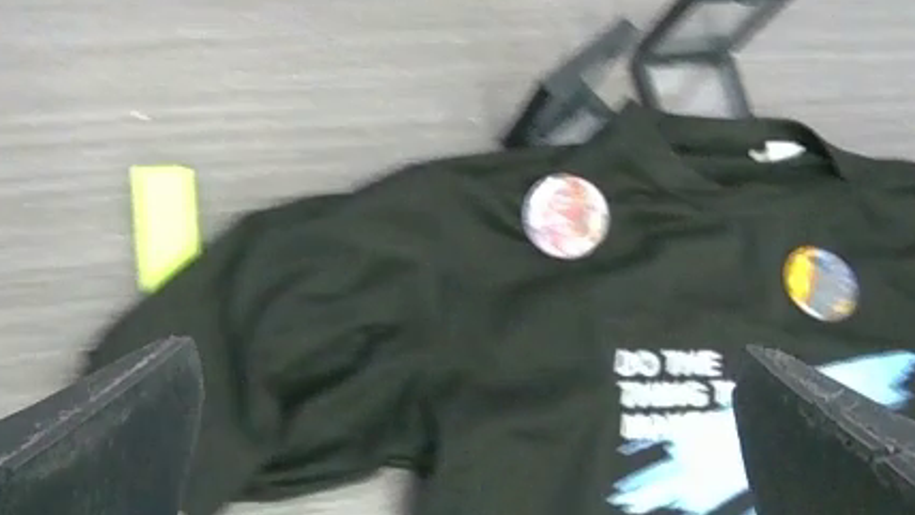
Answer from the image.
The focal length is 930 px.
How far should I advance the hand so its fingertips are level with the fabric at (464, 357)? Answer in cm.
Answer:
Only counting the approach direction, the fabric at (464, 357) is forward of the fingertip plane by 17.2 cm.
